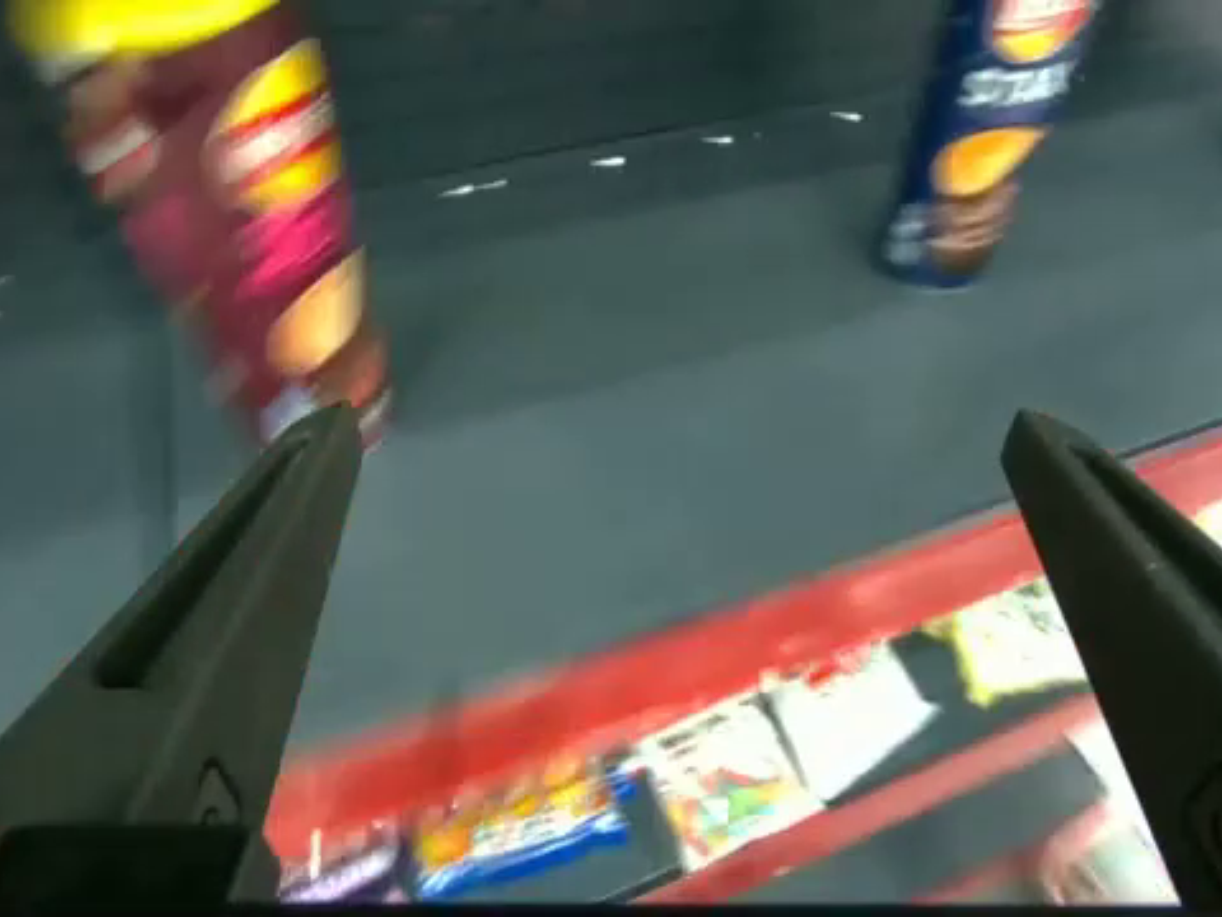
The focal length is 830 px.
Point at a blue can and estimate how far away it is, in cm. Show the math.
Location: (983, 128)
Endpoints: (916, 109), (1031, 151)
Size in the image = sqrt((1031 - 916)**2 + (151 - 109)**2) = 122 px
True size ~ 6.1 cm
Depth = focal length * true size / size in the image = 830 * 6.1 / 122 = 41.5 cm
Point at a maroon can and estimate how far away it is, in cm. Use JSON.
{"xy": [230, 207], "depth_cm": 28.7}
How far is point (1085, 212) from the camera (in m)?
0.54
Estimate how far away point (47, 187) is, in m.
0.42
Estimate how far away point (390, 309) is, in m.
0.47
